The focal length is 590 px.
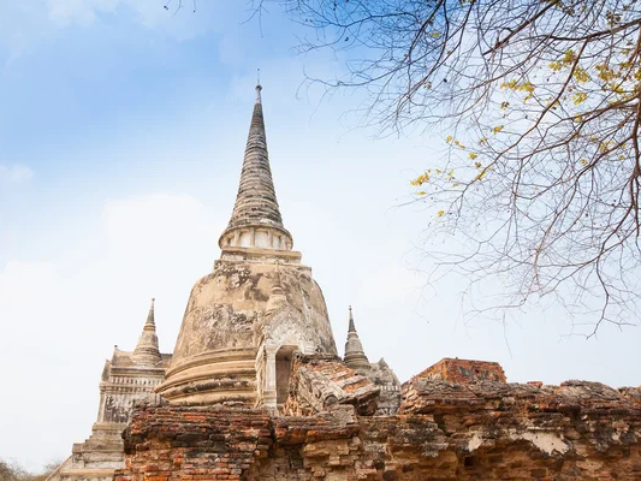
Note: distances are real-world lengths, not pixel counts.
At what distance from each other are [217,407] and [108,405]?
12.0 metres

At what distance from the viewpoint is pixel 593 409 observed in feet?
24.5

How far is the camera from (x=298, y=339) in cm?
1448

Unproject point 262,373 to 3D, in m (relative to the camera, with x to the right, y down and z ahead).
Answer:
(-1.39, 3.18, 14.05)

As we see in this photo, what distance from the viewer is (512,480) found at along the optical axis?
699cm

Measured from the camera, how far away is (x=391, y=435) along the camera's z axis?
651cm

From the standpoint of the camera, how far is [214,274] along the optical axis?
18.5 metres

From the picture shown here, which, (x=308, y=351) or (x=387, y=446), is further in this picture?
(x=308, y=351)

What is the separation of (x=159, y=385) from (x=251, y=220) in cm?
690

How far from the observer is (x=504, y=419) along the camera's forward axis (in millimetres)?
7039

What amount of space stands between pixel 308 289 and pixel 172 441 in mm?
13194

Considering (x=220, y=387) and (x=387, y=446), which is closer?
(x=387, y=446)

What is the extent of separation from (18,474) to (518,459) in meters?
40.8

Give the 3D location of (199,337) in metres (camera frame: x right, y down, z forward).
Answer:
(-3.50, 2.79, 16.88)

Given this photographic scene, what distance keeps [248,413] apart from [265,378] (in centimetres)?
754

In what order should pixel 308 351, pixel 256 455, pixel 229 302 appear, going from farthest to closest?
pixel 229 302 > pixel 308 351 > pixel 256 455

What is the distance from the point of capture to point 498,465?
6.98 m

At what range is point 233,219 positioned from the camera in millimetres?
22250

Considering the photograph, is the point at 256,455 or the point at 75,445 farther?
the point at 75,445

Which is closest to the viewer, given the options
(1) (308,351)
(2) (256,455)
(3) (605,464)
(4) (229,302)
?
(2) (256,455)

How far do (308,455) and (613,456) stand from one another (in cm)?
399

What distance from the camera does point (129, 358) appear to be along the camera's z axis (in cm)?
1948

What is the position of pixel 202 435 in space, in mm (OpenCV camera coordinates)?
(-1186, 1964, 5889)
